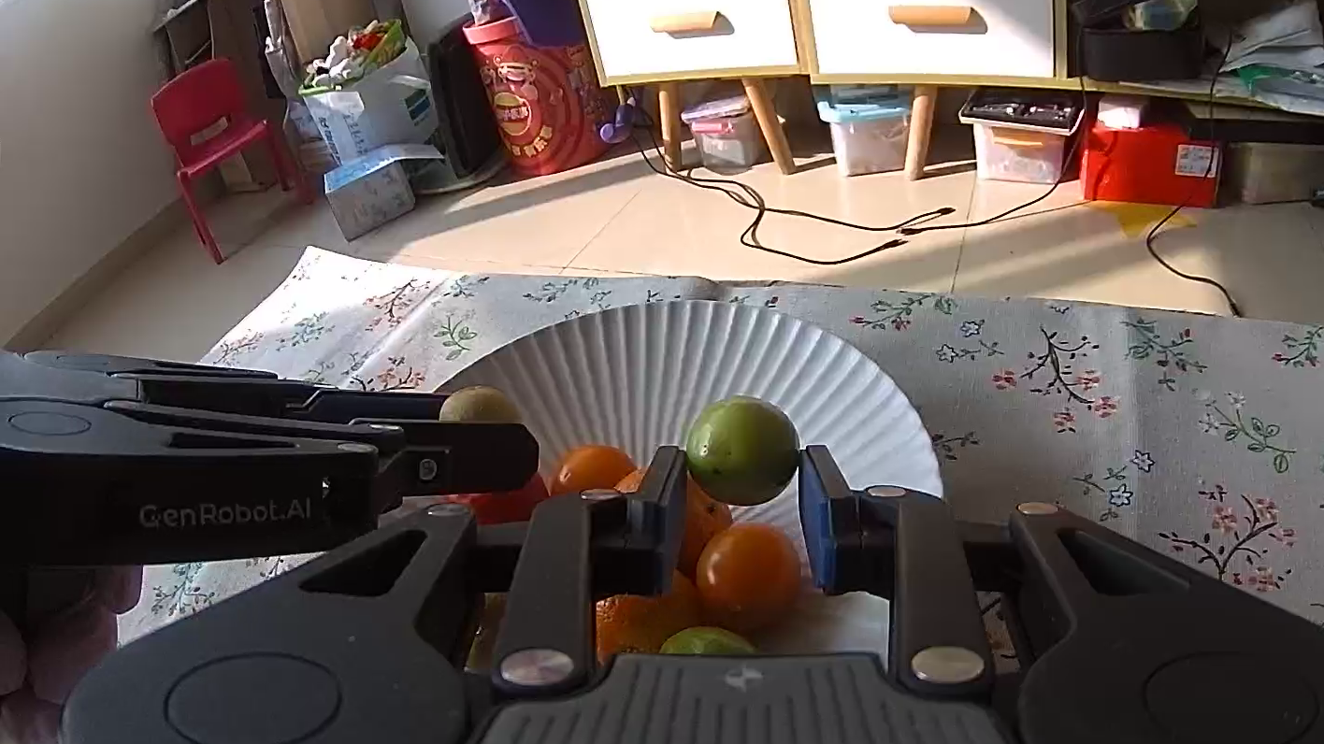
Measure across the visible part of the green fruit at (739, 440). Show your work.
Actual size ≈ 2.3 cm
Opposite edges: (728, 397), (757, 503)
Size in the image = √((757 − 728)² + (503 − 397)²) = 110 px
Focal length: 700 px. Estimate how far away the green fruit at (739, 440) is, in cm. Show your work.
Depth = focal length × actual size ÷ size in the image = 700 × 2.3 ÷ 110 = 14.6 cm
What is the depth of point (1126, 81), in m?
0.82
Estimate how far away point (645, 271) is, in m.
1.01
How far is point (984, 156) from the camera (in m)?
1.02
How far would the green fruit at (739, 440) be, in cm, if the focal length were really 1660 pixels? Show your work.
Depth = focal length × actual size ÷ size in the image = 1660 × 2.3 ÷ 110 = 34.7 cm
